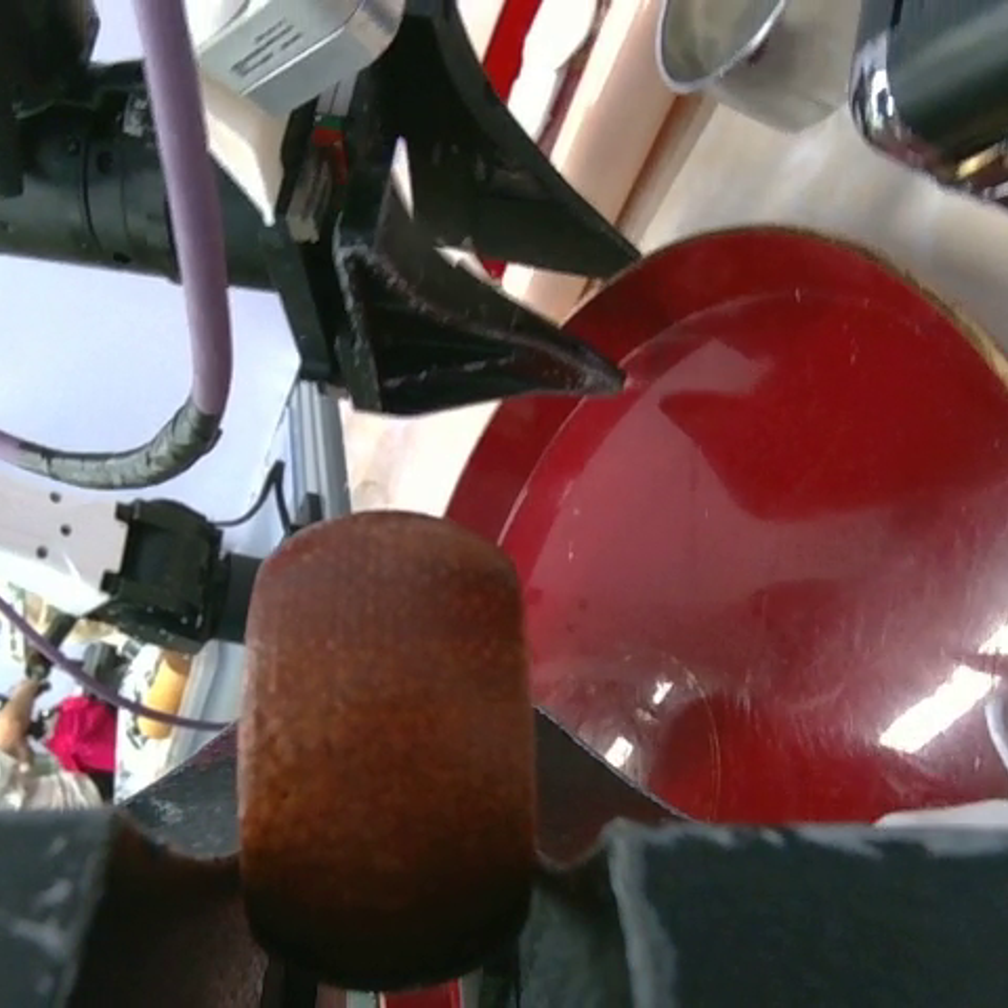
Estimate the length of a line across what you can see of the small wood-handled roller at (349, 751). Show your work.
Real size: about 2.1 cm
Edges: (240, 751), (532, 751)
Apparent size = 532 - 240 = 292 px
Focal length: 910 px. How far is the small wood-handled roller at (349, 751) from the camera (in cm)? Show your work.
Depth = focal length * real size / apparent size = 910 * 2.1 / 292 = 6.5 cm
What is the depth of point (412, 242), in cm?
22.7
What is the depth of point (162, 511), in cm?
58.6
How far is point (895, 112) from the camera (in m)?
0.141
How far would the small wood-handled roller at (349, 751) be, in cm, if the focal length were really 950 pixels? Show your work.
Depth = focal length * real size / apparent size = 950 * 2.1 / 292 = 6.8 cm
